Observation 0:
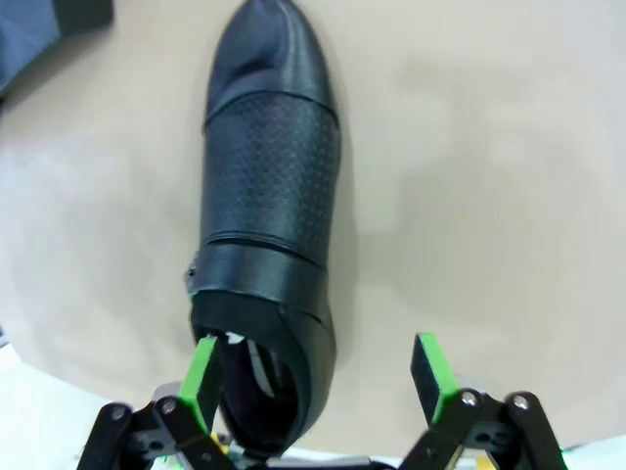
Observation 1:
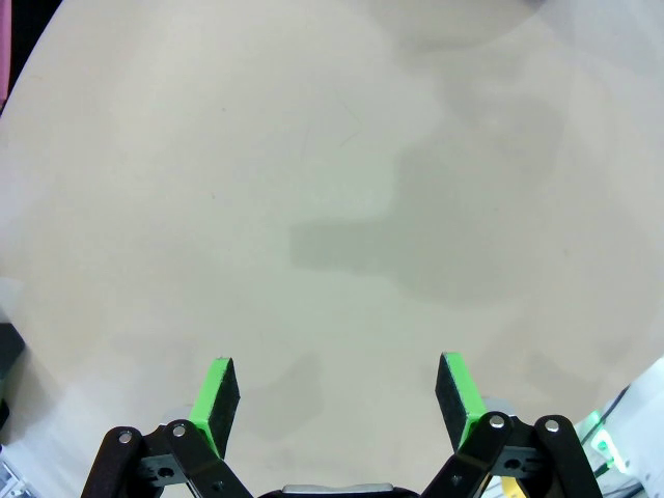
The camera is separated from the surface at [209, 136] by 241 millimeters.
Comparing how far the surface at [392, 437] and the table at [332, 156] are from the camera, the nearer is the table at [332, 156].
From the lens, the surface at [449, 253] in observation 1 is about 237 millimeters away.
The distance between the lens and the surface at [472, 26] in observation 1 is 192 millimeters.
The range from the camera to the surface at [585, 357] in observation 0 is 210 millimeters.
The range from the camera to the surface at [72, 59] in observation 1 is 239 millimeters.
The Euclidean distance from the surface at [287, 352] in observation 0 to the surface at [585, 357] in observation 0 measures 235 millimeters.
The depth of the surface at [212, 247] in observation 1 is 265 millimeters.
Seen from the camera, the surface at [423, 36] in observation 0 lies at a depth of 175 millimeters.
